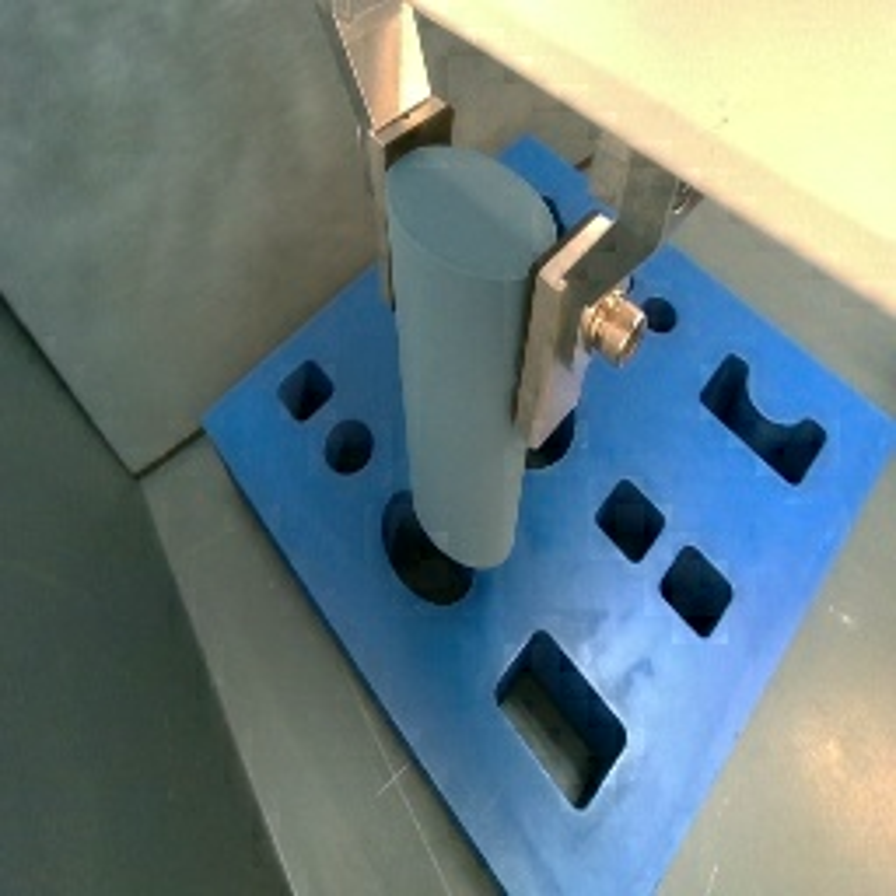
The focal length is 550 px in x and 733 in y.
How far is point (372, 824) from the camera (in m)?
0.231
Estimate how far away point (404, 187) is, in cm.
12.3
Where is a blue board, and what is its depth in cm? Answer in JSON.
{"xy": [659, 575], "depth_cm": 22.0}
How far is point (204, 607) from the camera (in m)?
0.270
